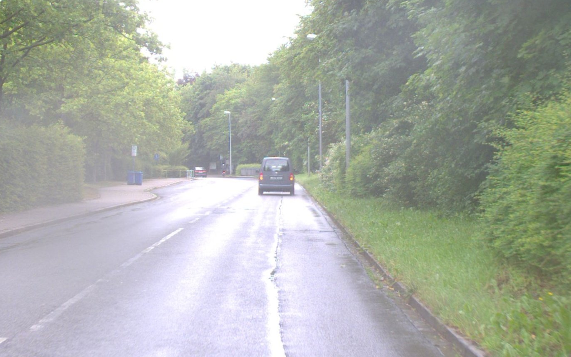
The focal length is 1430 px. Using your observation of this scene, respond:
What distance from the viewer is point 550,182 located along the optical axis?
12464 mm

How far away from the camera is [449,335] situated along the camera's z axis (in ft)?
41.3

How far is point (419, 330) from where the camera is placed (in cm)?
1305

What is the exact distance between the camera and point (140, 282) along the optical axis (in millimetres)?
17255

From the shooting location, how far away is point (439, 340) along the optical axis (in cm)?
1239

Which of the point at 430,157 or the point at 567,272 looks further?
the point at 430,157

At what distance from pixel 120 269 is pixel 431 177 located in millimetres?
12565

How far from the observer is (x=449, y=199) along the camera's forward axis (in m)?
28.0

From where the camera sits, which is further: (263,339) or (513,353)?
(263,339)

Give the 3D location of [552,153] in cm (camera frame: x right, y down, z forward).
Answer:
(240, -23, 1296)

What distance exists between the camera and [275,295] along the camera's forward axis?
1587 centimetres

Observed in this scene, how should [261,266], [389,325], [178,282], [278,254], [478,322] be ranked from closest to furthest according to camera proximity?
[478,322]
[389,325]
[178,282]
[261,266]
[278,254]

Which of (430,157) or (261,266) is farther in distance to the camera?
(430,157)

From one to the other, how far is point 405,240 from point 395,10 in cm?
1232

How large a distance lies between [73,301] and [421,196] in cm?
1756

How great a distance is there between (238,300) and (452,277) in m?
2.25

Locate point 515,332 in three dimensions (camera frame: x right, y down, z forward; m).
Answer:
(1.72, 1.15, 10.78)

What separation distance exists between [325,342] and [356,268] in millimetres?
8290

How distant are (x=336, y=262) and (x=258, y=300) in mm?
5513

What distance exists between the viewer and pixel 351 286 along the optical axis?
17.1m

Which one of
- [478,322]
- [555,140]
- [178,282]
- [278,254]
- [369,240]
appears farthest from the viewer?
[369,240]

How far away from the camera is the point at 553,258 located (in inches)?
527

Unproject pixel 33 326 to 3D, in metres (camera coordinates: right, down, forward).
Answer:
(-2.24, 1.30, 12.67)
